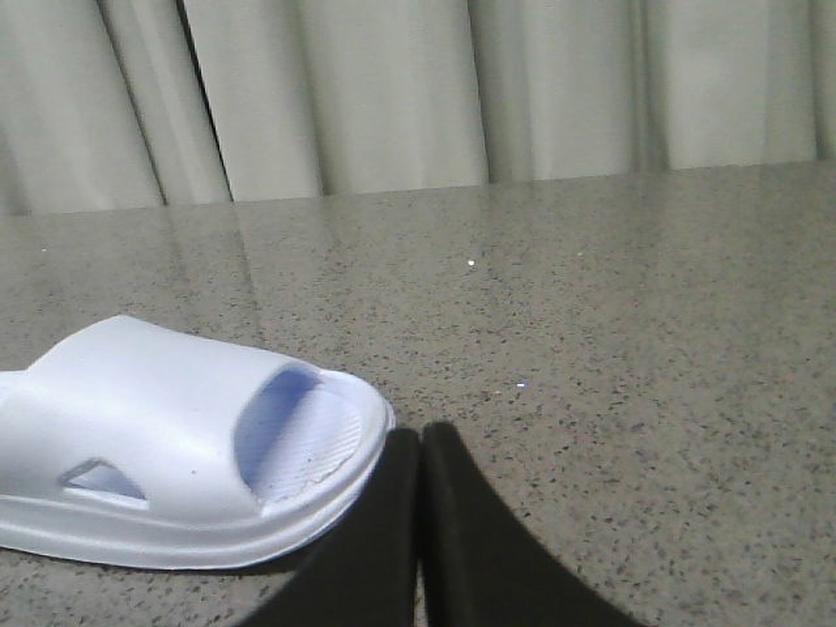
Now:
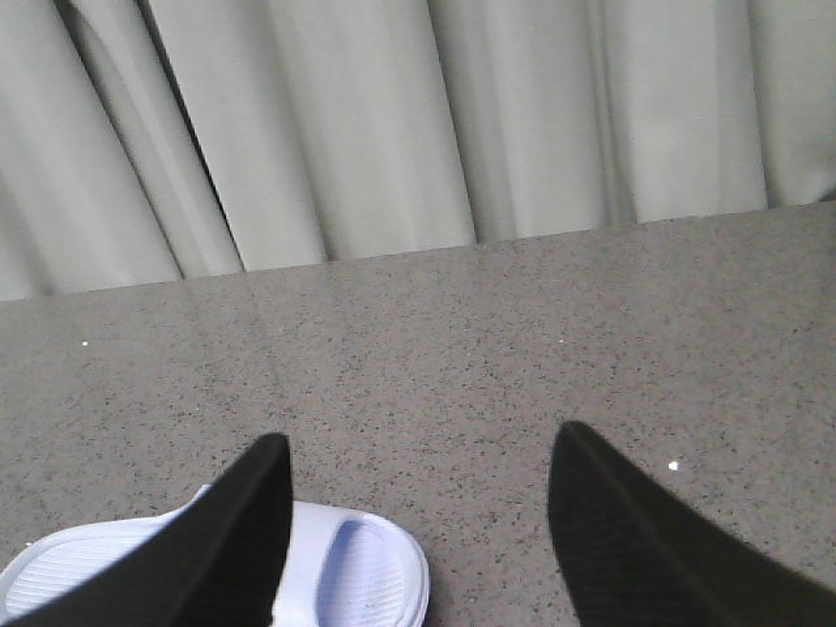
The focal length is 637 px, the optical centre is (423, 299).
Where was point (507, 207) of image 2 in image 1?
[526, 145]
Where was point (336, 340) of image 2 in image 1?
[321, 251]
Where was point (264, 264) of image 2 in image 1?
[255, 196]
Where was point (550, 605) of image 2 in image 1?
[554, 481]
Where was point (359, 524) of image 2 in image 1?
[314, 382]
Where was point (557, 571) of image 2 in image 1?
[565, 447]
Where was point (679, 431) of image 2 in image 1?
[725, 327]
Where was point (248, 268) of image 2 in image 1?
[237, 199]
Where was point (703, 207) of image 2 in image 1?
[745, 154]
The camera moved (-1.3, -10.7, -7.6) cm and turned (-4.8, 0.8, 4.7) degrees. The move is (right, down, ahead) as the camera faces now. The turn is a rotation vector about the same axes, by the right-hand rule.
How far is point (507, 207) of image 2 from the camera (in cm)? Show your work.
Match in image 1: (526, 145)
Lens distortion: small
Without the rotation = (526, 145) rotated by (4.8, -0.8, -4.7) degrees = (504, 80)
Disparity in y = 80 - 207 = -127 px
Pixels from centre = 80 - 299 = -219 px
Depth = (focal length · move down - pixels from centre · move ahead) / disparity = (637 · (-10.7) - (-219) · (-7.6)) / (-127) = (-6815.9 - 1664.4) / (-127) = -8480.3 / (-127) = 66.8 cm
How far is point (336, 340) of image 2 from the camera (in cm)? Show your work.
Match in image 1: (321, 251)
Lens distortion: small
Without the rotation = (321, 251) rotated by (4.8, -0.8, -4.7) degrees = (305, 206)
Disparity in y = 206 - 340 = -134 px
Pixels from centre = 206 - 299 = -93 px
Depth = (focal length · move down - pixels from centre · move ahead) / disparity = (637 · (-10.7) - (-93) · (-7.6)) / (-134) = (-6815.9 - 706.8) / (-134) = -7522.7 / (-134) = 56.1 cm
